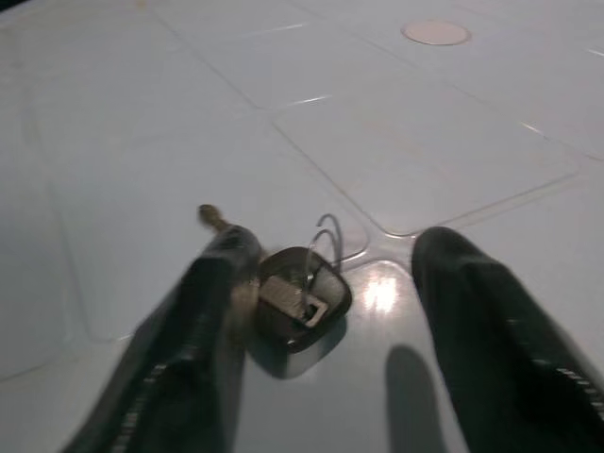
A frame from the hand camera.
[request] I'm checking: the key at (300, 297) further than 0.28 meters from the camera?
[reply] No
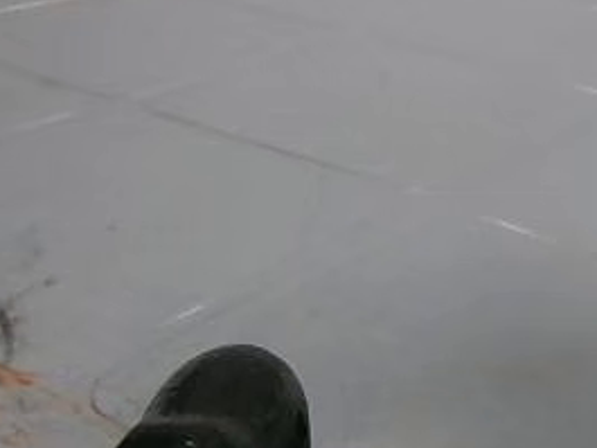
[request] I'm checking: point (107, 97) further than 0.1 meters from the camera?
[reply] Yes
